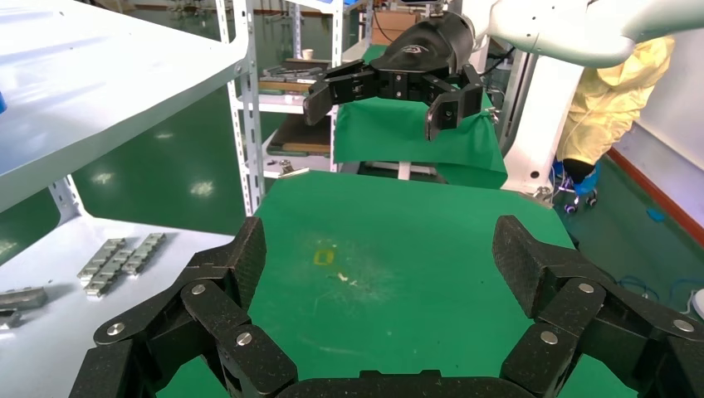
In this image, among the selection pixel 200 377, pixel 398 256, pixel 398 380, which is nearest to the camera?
pixel 398 380

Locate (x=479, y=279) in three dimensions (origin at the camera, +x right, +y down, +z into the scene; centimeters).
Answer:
(17.4, 10.5, 49.6)

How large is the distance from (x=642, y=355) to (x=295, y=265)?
434 millimetres

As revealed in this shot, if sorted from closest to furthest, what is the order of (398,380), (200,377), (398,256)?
(398,380) → (200,377) → (398,256)

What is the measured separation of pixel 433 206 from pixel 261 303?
0.334 meters

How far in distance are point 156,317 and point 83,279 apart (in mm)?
591

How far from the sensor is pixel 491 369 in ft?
1.288

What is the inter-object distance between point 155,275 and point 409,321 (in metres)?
0.416

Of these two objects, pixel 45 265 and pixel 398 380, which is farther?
pixel 45 265

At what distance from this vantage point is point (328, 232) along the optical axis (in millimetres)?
559

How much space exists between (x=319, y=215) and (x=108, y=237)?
0.394 meters

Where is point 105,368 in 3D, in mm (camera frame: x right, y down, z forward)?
(-55, 37, 80)

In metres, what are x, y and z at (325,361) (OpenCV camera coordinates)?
(-0.029, 0.171, 0.389)

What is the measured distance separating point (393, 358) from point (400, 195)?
1.045ft

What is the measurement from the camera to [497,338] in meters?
0.423

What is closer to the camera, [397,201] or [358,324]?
[358,324]

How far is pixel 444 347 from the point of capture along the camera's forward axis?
0.411 m

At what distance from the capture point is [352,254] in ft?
1.718

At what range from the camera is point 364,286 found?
0.475 m

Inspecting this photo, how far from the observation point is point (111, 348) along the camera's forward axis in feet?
0.281

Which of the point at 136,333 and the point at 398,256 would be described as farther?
the point at 398,256

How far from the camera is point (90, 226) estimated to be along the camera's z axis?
2.199ft

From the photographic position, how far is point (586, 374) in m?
0.390
